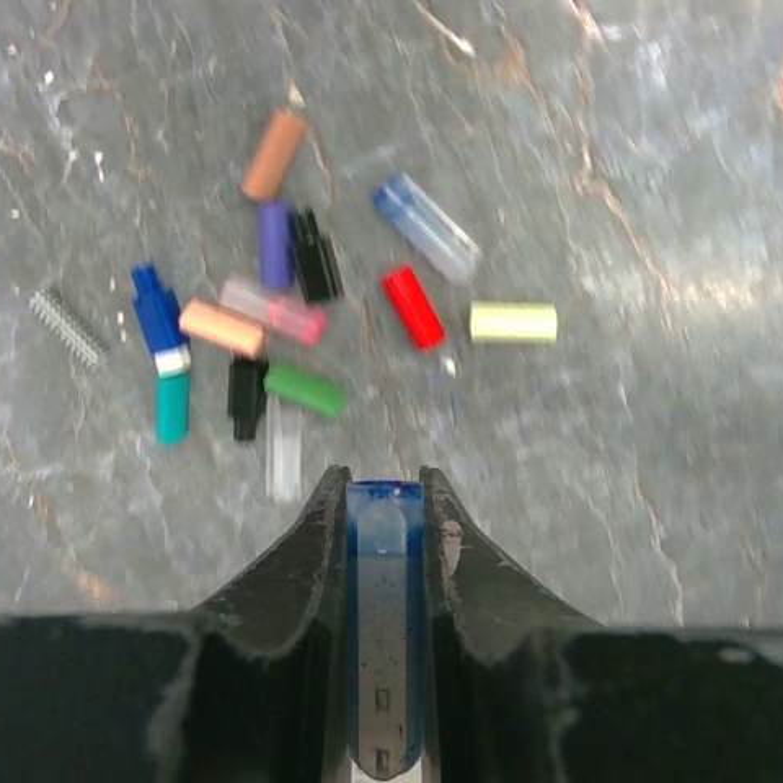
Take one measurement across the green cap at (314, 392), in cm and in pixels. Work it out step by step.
Real size ~ 3.2 cm
Endpoints: (266, 374), (345, 405)
Apparent size = sqrt((345 - 266)**2 + (405 - 374)**2) = 85 px
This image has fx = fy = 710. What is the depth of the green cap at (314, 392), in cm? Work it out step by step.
Distance from the camera = focal length * real size / apparent size = 710 * 3.2 / 85 = 26.7 cm
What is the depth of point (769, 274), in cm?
24.2
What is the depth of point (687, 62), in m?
0.224
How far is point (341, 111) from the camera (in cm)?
24.3
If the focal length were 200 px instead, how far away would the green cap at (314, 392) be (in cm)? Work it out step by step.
Distance from the camera = focal length * real size / apparent size = 200 * 3.2 / 85 = 7.5 cm
